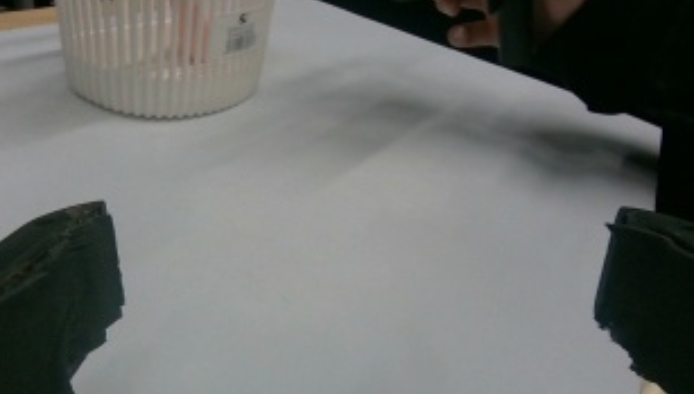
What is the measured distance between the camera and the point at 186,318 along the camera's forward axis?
20.0 centimetres

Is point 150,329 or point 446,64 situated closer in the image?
point 150,329

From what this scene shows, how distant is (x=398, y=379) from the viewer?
0.664ft

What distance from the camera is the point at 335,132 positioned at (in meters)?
0.372

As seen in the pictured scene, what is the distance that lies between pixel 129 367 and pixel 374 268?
12.6 centimetres

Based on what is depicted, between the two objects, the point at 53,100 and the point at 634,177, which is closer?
the point at 53,100

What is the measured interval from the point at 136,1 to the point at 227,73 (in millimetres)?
77

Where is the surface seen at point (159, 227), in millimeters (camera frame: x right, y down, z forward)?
(-95, 15, 242)

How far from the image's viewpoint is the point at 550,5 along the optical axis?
1.194ft

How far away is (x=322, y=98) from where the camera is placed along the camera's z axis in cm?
42.0

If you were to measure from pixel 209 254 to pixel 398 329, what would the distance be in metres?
0.097

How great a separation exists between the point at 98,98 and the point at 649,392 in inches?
13.81

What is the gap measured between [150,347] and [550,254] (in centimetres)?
23.3

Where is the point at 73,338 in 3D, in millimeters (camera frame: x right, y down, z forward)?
(-43, 22, 73)

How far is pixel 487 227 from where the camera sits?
313mm

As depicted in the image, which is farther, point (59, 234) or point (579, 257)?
point (579, 257)

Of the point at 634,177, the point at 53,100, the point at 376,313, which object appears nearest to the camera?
the point at 376,313

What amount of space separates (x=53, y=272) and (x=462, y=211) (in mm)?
278

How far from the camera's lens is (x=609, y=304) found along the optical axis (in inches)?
3.47

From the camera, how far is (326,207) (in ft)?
0.953

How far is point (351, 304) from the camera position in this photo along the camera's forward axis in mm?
230

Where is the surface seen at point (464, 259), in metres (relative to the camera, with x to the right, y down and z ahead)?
(0.065, 0.035, 0.281)

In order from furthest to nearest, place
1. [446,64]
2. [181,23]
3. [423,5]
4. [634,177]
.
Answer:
1. [423,5]
2. [446,64]
3. [634,177]
4. [181,23]
